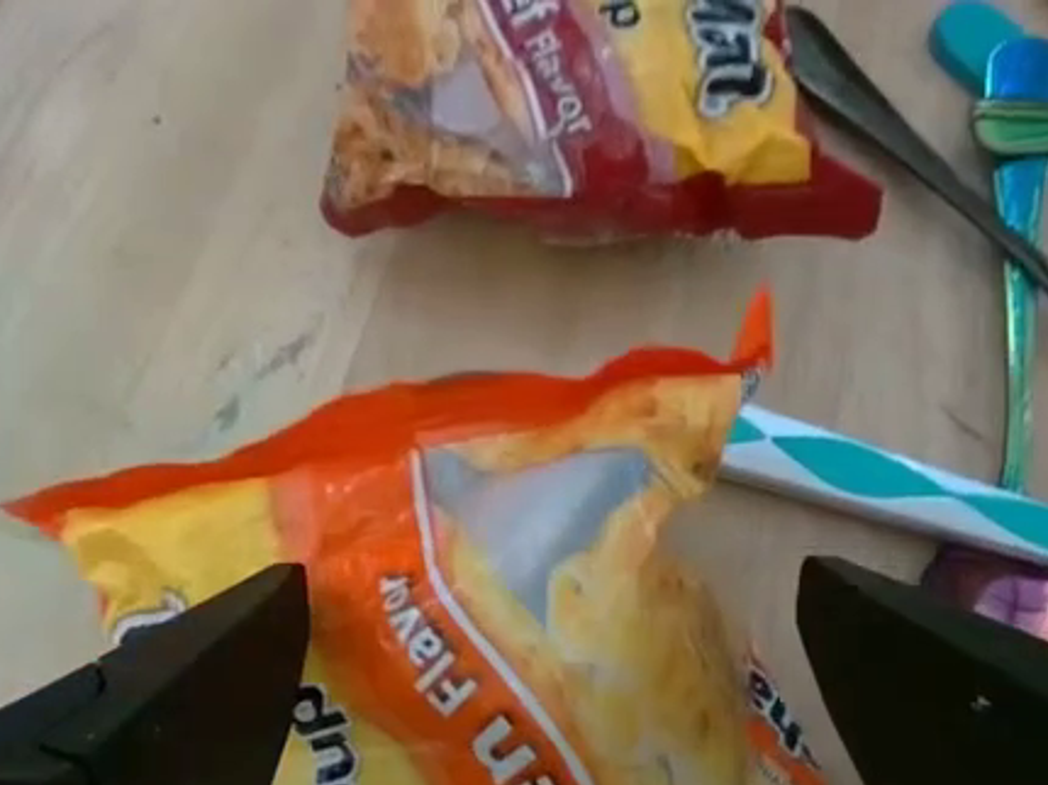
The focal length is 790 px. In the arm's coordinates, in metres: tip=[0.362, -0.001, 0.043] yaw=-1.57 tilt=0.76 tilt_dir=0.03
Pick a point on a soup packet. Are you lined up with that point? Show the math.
Soup packet: at (517, 608)
Spot straight below the gripper: (547, 583)
Gap right in the picture ~ -0.004 m
Gap up in the picture ~ -0.005 m
Picture right, in the arm's axes = (cos(yaw), sin(yaw)) = (cos(-1.57), sin(-1.57)) = (0.001, -1.000)
Picture up, in the arm's axes = (-sin(yaw), cos(yaw)) = (1.000, 0.001)
Move = gap right * picture right + gap up * picture up = -0.004 * (0.001, -1.000) + (-0.005) * (1.000, 0.001) = (-0.005, 0.004) m
New position = tip + move = (0.362, -0.001) + (-0.005, 0.004) = (0.357, 0.003) m
Distance to move = sqrt((-0.005)**2 + 0.004**2) = 0.006 m
Lined up (within 0.02 m)? 0.006 < 0.02, so yes
